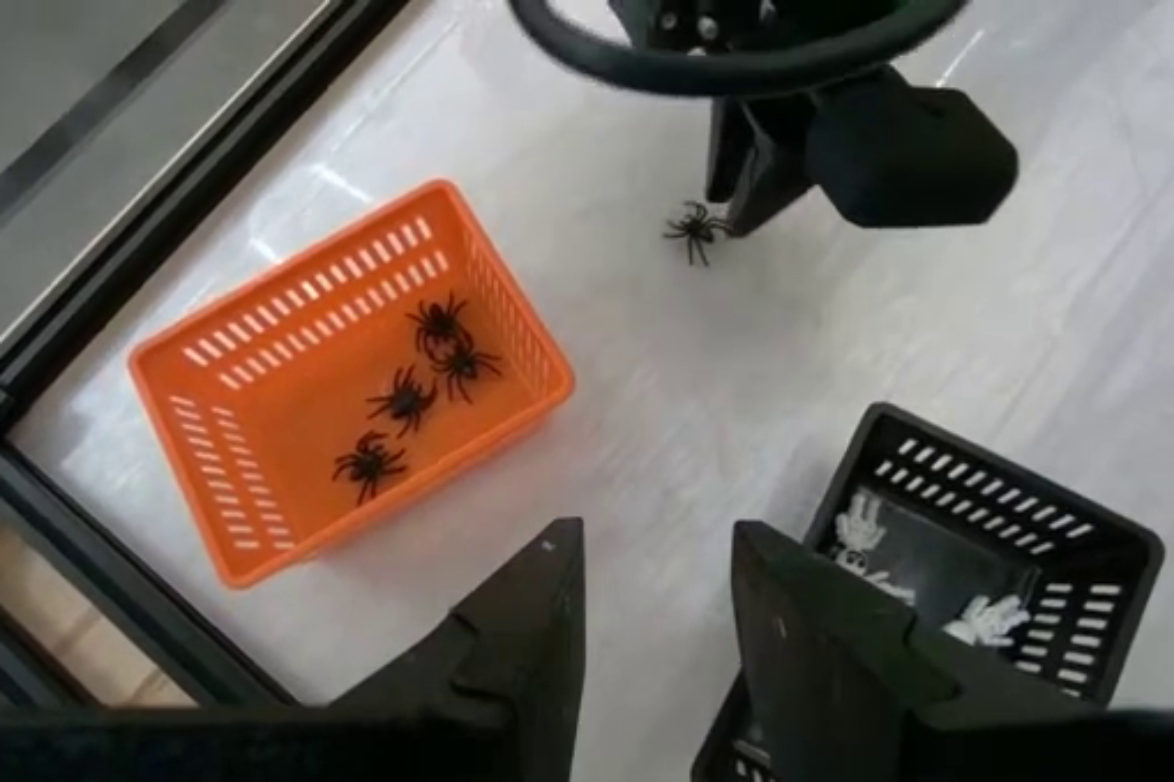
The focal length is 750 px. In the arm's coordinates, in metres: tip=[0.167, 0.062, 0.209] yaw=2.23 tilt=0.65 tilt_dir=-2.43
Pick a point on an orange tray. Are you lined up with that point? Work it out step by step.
Orange tray: pixel (259, 377)
Where the gripper would land if lowered vertically: (643, 618)
Error right in the image ≈ -0.174 m
Error up in the image ≈ 0.108 m
Image right, in the arm's axes = (cos(yaw), sin(yaw)) = (cos(2.23), sin(2.23)) = (-0.612, 0.790)
Image up, in the arm's axes = (-sin(yaw), cos(yaw)) = (-0.790, -0.612)
Move = error right × image right + error up × image up = -0.174 × (-0.612, 0.790) + 0.108 × (-0.790, -0.612) = (0.021, -0.204) m
Goal = tip + move = (0.167, 0.062) + (0.021, -0.204) = (0.188, -0.142) m
Length of the move = √(0.021² + (-0.204)²) = 0.205 m
Lined up (within 0.02 m)? 0.205 ≥ 0.02, so no
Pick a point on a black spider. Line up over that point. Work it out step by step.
Black spider: pixel (367, 462)
Where the gripper would land if lowered vertically: (643, 618)
Error right in the image ≈ -0.122 m
Error up in the image ≈ 0.069 m
Image right, in the arm's axes = (cos(yaw), sin(yaw)) = (cos(2.23), sin(2.23)) = (-0.612, 0.790)
Image up, in the arm's axes = (-sin(yaw), cos(yaw)) = (-0.790, -0.612)
Move = error right × image right + error up × image up = -0.122 × (-0.612, 0.790) + 0.069 × (-0.790, -0.612) = (0.020, -0.139) m
Goal = tip + move = (0.167, 0.062) + (0.020, -0.139) = (0.187, -0.077) m
Length of the move = √(0.020² + (-0.139)²) = 0.140 m
Lined up to begin with (within 0.02 m)? 0.140 ≥ 0.02, so no
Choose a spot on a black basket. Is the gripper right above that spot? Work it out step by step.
Black basket: pixel (997, 534)
Where the gripper would land if lowered vertically: (643, 618)
Error right in the image ≈ 0.147 m
Error up in the image ≈ 0.031 m
Image right, in the arm's axes = (cos(yaw), sin(yaw)) = (cos(2.23), sin(2.23)) = (-0.612, 0.790)
Image up, in the arm's axes = (-sin(yaw), cos(yaw)) = (-0.790, -0.612)
Move = error right × image right + error up × image up = 0.147 × (-0.612, 0.790) + 0.031 × (-0.790, -0.612) = (-0.114, 0.097) m
Goal = tip + move = (0.167, 0.062) + (-0.114, 0.097) = (0.053, 0.159) m
Length of the move = √((-0.114)² + 0.097²) = 0.150 m
Lined up (within 0.02 m)? 0.150 ≥ 0.02, so no
